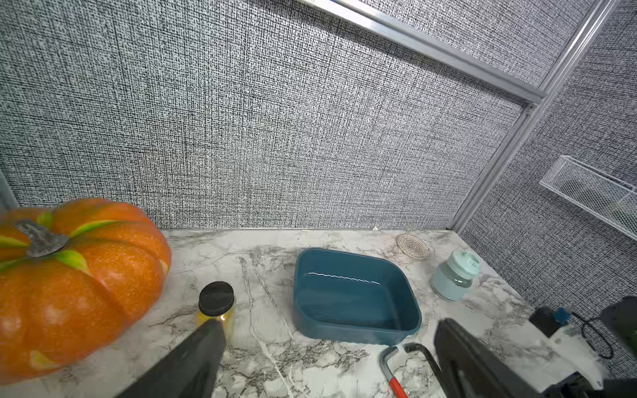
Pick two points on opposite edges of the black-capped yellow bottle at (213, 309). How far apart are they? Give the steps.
True span ≈ 4.4 cm
Edge pixels: (198, 308), (233, 311)
Span in pixels = √((233 − 198)² + (311 − 308)²) = 35 px
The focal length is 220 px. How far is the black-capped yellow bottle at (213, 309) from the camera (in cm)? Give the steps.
Depth = focal length × true span ÷ span in pixels = 220 × 4.4 ÷ 35 = 27.7 cm
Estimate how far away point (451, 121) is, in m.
0.636
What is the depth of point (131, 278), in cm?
28.0
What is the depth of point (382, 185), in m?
0.673
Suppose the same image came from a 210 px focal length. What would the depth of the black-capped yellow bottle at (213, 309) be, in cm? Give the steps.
Depth = focal length × true span ÷ span in pixels = 210 × 4.4 ÷ 35 = 26.4 cm
